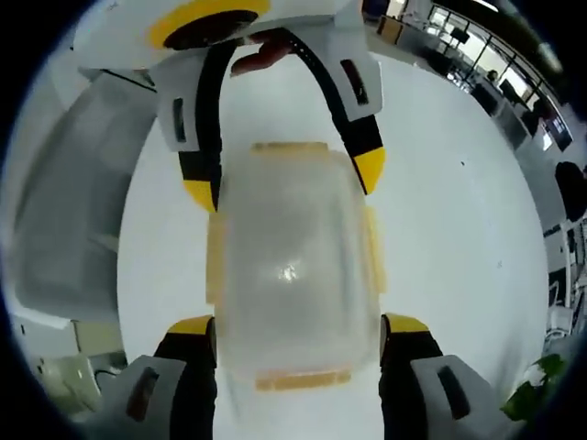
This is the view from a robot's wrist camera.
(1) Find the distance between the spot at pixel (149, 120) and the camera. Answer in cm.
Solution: Around 25.9 cm.
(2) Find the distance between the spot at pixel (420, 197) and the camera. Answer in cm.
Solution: Around 22.4 cm.
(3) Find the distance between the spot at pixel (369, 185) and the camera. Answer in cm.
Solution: Around 12.2 cm.
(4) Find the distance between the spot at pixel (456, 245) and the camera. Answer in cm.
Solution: Around 20.5 cm.
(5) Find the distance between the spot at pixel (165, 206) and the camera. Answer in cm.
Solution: Around 19.9 cm.
